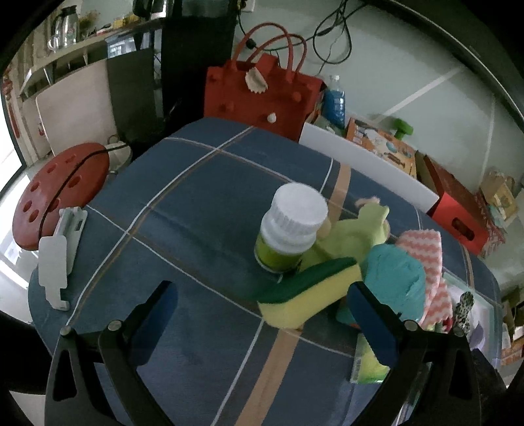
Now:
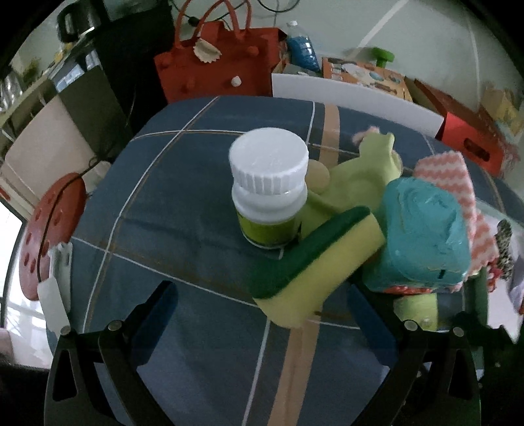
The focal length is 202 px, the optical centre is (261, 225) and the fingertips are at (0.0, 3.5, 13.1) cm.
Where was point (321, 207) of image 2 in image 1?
[319, 251]
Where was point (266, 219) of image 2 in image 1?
[282, 250]
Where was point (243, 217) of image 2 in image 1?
[265, 243]
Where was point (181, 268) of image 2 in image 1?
[195, 270]
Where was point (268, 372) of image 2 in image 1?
[250, 370]
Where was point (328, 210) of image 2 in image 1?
[324, 255]
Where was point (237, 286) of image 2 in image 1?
[241, 296]
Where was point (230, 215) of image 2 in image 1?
[245, 237]
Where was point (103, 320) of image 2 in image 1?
[106, 295]
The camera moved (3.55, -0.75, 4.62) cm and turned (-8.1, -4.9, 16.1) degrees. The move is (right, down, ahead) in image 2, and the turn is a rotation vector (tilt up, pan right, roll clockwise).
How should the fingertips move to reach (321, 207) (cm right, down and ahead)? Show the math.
Same point in image 1: (319, 251)
Lens distortion: small
With the camera's turn undone = (319, 251) rotated by (8.1, 4.9, -16.1) degrees = (339, 203)
Shift in x = 339 - 321 = 18 px
Pixels from centre = 339 - 261 = 78 px
Depth = (focal length * move right - pixels from centre * move ahead) / shift = (202 * 3.55 - 78 * 4.62) / 18 = (717.1 - 360.36) / 18 = 356.74 / 18 = 19.8 cm
Right of the camera: about 6.1 cm
Down from the camera: about -1.8 cm
Offset = (right, down, depth) - fingertips = (6.1, -1.8, 19.8) - (0.0, 3.5, 13.1) = (6.1, -5.3, 6.7) cm
Between the fingers? no
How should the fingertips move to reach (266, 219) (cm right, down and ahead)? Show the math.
Same point in image 1: (282, 250)
Lens distortion: small
With the camera's turn undone = (282, 250) rotated by (8.1, 4.9, -16.1) degrees = (301, 213)
Shift in x = 301 - 266 = 35 px
Pixels from centre = 301 - 261 = 40 px
Depth = (focal length * move right - pixels from centre * move ahead) / shift = (202 * 3.55 - 40 * 4.62) / 35 = (717.1 - 184.8) / 35 = 532.3 / 35 = 15.2 cm
Right of the camera = (x - centre x) * depth / focal length = (266 - 261) * 15.2 / 202 = 0.4 cm
Down from the camera = (y - centre y) * depth / focal length = (219 - 225) * 15.2 / 202 = -0.5 cm
Offset = (right, down, depth) - fingertips = (0.4, -0.5, 15.2) - (0.0, 3.5, 13.1) = (0.4, -4.0, 2.1) cm
Between the fingers? no
